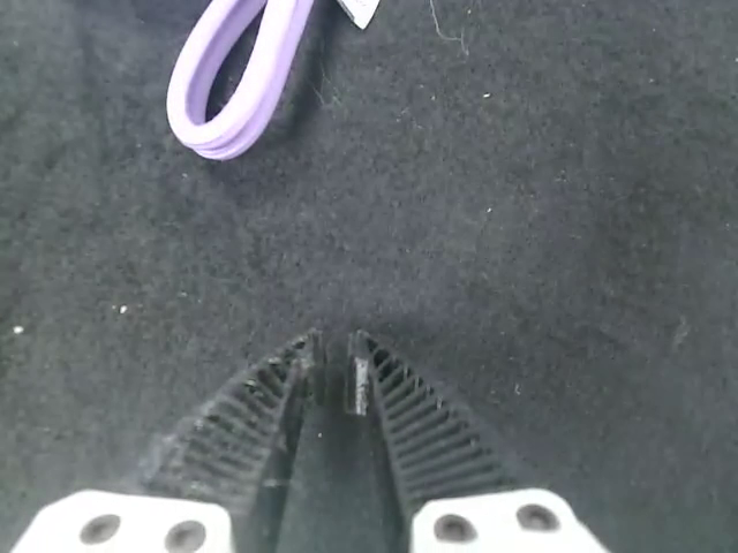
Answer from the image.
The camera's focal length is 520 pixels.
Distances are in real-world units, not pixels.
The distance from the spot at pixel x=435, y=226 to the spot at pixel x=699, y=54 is 4 inches.
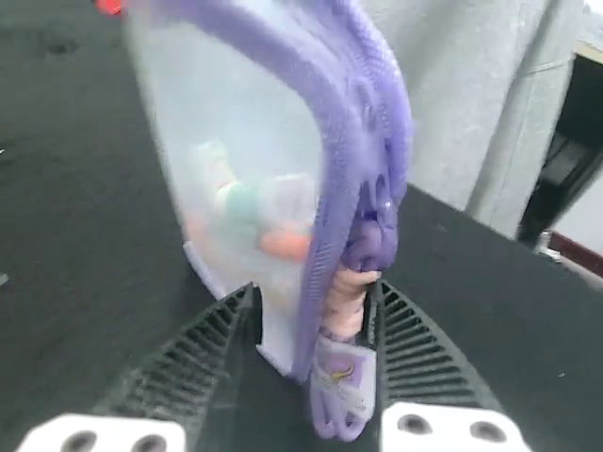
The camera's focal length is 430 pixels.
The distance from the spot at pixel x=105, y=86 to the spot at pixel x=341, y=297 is 15 inches.
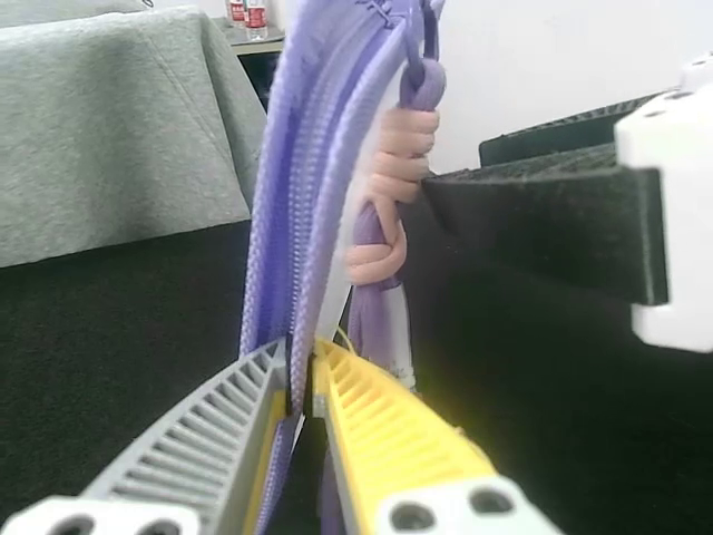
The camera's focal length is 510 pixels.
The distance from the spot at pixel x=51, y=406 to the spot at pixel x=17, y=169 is 9 inches.
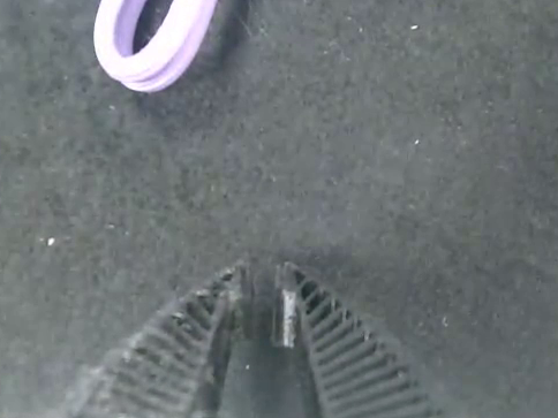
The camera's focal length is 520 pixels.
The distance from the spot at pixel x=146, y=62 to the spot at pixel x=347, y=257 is 3 inches.
